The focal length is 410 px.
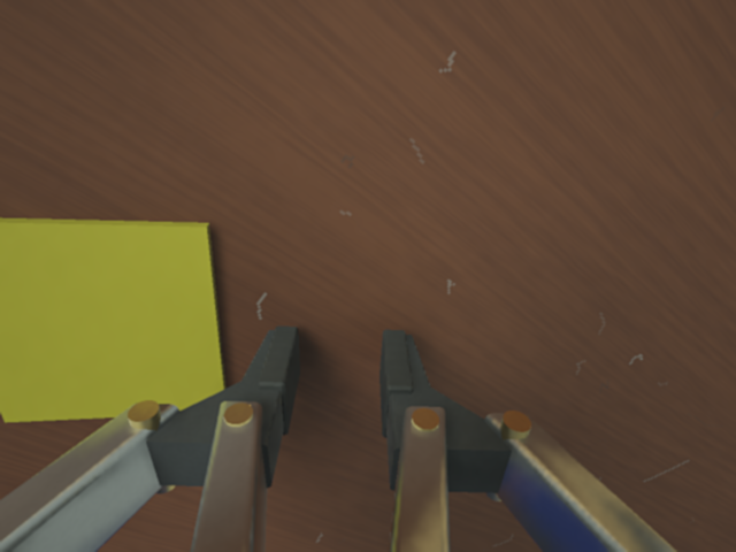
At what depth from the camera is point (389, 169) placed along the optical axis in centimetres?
8.0

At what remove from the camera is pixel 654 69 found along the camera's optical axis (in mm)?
78

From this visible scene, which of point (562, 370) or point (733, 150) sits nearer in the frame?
point (733, 150)

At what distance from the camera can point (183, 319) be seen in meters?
0.086

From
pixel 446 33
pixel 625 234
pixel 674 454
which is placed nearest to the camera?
pixel 446 33

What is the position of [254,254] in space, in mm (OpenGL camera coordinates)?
(-23, 4, -84)

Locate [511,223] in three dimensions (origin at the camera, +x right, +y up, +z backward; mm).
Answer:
(31, 11, -89)

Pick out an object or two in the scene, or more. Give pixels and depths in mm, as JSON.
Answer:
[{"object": "tile", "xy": [105, 317], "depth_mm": 83}]

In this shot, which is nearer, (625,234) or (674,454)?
(625,234)

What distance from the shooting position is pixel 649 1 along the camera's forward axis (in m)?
0.073

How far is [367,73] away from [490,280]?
5.2 centimetres

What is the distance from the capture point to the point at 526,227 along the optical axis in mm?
90

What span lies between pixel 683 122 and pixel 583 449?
9.7 cm

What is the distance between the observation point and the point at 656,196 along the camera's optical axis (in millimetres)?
91

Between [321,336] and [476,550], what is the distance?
11.0cm

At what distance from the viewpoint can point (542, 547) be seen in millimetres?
64

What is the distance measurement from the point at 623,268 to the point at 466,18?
68 mm

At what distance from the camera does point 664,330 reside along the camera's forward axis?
4.33 inches
